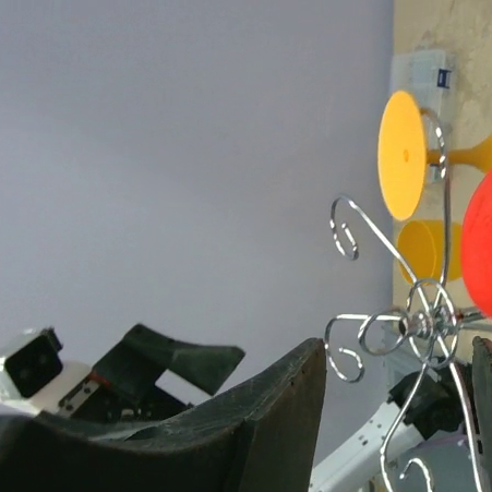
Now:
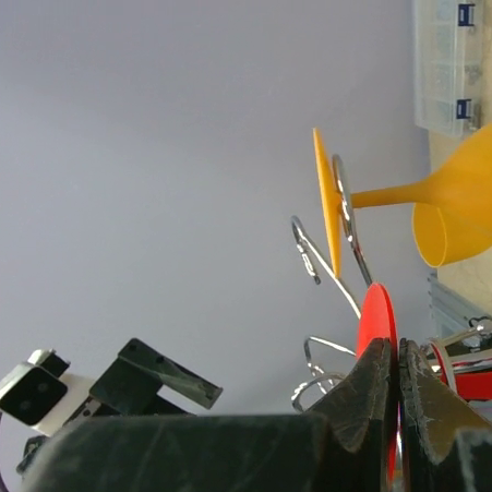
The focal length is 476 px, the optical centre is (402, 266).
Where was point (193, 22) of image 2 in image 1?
[187, 55]
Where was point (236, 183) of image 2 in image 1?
[205, 211]
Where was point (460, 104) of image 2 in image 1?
hidden
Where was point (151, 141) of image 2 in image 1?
[125, 159]
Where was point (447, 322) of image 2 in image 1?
[398, 368]
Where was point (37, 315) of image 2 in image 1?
out of view
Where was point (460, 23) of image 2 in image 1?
[439, 84]
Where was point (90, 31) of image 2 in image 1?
[82, 46]
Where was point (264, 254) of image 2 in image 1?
[224, 286]
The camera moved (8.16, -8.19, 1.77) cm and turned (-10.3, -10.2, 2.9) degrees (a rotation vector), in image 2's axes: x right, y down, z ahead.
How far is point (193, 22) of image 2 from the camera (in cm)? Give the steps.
Same point in image 1: (187, 55)
Lens distortion: small
Corrected for the turn = (187, 55) rotated by (10.3, 10.2, -2.9) degrees = (254, -29)
Disparity in x = 254 - 193 = 61 px
Pixels from centre = 254 - 402 = -148 px
Depth = (focal length · move right - pixels from centre · move ahead) / disparity = (476 · 8.16 - (-148) · 1.77) / 61 = (3884.16 - (-261.96)) / 61 = 4146.12 / 61 = 68.0 cm
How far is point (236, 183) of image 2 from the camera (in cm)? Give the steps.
Same point in image 1: (205, 211)
Lens distortion: small
Corrected for the turn = (205, 211) rotated by (10.3, 10.2, -2.9) degrees = (289, 135)
Disparity in x = 289 - 236 = 53 px
Pixels from centre = 289 - 402 = -113 px
Depth = (focal length · move right - pixels from centre · move ahead) / disparity = (476 · 8.16 - (-113) · 1.77) / 53 = (3884.16 - (-200.01)) / 53 = 4084.17 / 53 = 77.1 cm
